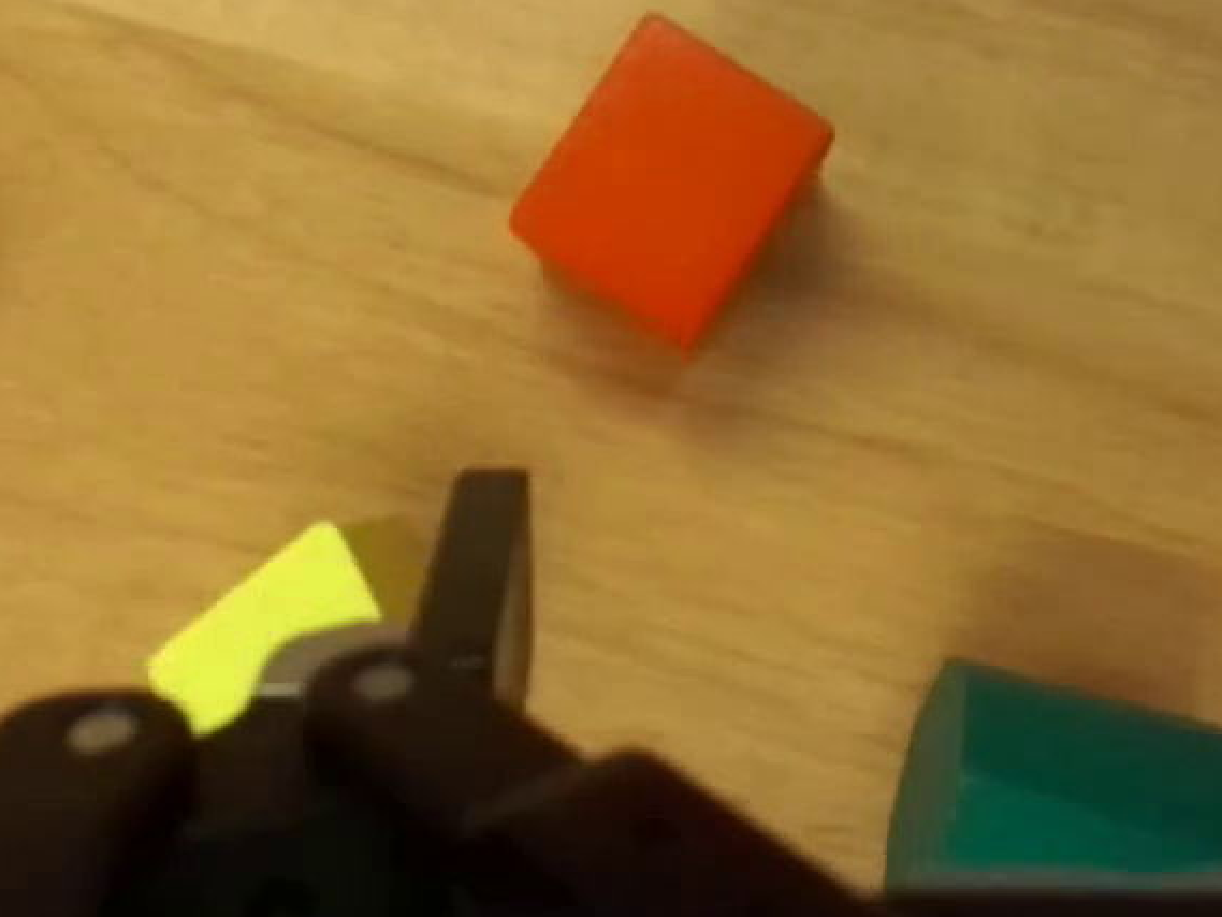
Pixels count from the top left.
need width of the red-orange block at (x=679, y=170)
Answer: The width across the red-orange block at (x=679, y=170) works out to 2.7 centimeters.
